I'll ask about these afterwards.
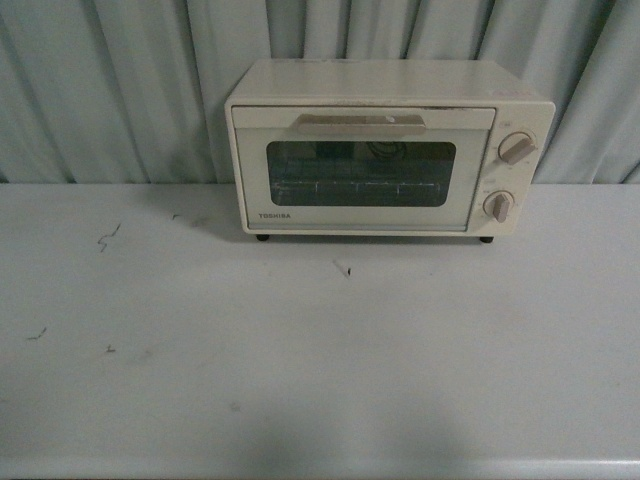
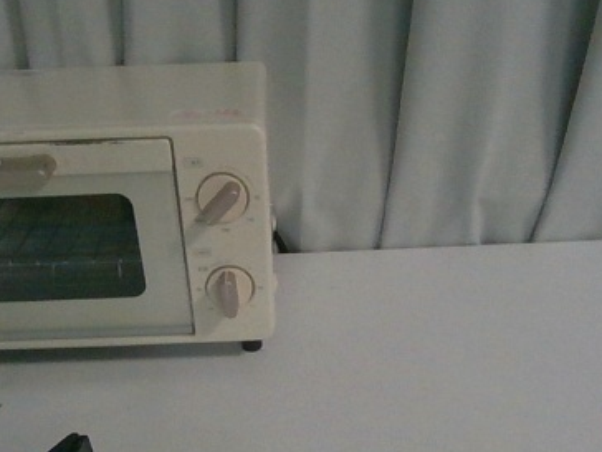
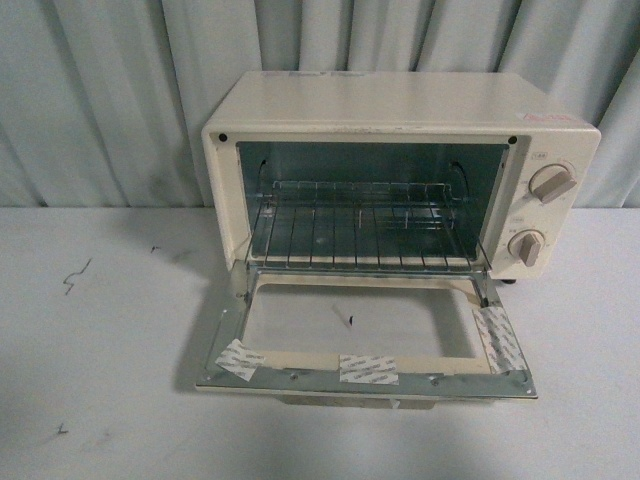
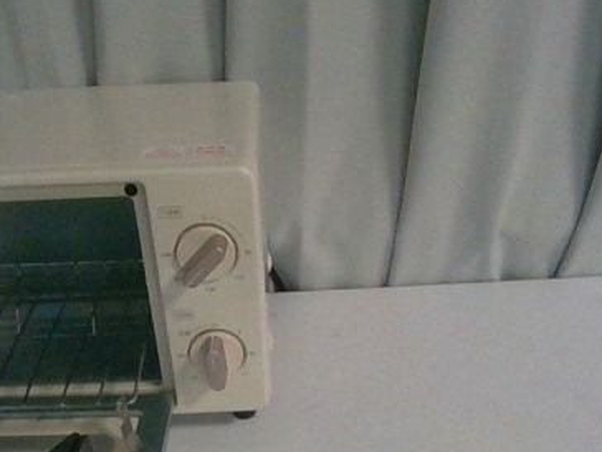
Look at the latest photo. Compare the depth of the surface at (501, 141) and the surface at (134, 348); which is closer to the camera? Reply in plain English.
It looks like the surface at (134, 348) is nearer.

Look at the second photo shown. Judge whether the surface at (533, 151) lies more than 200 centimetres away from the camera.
No

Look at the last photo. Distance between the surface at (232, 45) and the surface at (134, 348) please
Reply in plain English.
Close to 24.5 centimetres.

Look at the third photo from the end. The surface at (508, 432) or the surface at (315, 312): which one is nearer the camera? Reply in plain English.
Closer: the surface at (508, 432)

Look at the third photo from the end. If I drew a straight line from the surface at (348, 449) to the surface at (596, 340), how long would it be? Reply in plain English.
That's roughly 25.5 centimetres.

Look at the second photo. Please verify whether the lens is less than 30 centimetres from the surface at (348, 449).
No

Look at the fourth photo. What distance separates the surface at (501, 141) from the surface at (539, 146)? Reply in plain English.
About 4.1 centimetres, straight-line.

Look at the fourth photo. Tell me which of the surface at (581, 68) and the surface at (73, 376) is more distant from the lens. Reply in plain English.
The surface at (581, 68) is deeper.

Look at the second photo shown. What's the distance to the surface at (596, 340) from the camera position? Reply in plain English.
The camera is 56.3 centimetres from the surface at (596, 340).

